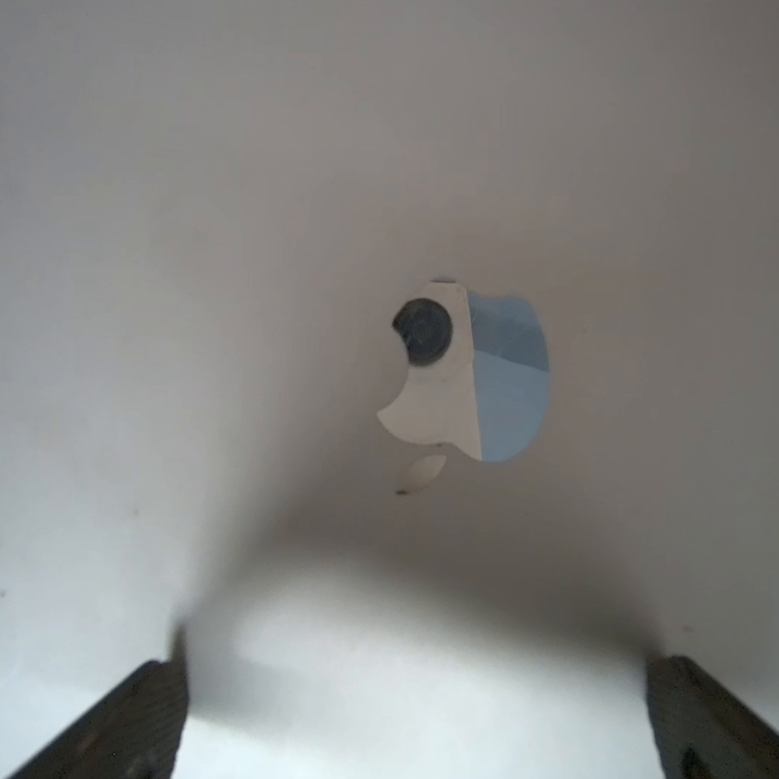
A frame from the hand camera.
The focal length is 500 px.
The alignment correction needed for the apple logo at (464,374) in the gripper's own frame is 8 mm to the right and 51 mm up.
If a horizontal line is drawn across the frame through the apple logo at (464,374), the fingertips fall below it.
